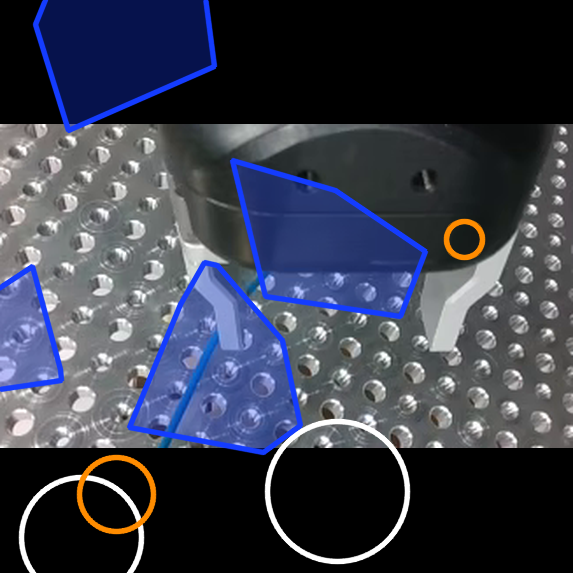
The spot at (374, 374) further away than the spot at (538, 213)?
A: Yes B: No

B

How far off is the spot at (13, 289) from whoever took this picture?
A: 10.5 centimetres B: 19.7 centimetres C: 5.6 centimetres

B

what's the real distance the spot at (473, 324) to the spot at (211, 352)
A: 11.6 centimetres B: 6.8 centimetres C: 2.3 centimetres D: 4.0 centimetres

A

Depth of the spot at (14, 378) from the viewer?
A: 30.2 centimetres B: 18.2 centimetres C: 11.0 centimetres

B

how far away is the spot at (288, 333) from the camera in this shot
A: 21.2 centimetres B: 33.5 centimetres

A

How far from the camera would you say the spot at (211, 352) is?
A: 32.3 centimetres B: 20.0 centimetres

B

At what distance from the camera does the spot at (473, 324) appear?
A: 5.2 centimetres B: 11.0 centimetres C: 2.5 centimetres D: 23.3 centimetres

D

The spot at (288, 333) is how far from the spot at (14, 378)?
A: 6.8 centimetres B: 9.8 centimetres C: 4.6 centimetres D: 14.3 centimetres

B

